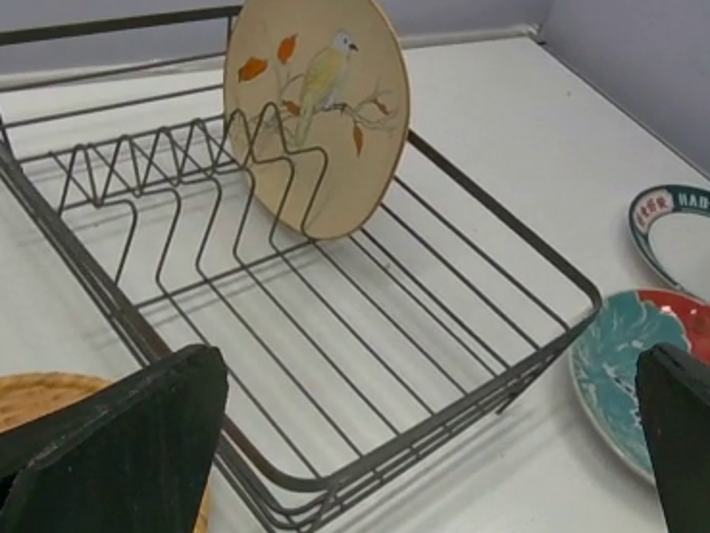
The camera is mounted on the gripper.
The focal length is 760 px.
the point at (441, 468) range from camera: 48.3cm
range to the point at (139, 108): 70.2cm
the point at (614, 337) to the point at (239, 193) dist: 32.8cm
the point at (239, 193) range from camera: 64.1cm
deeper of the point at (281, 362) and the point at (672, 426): the point at (281, 362)
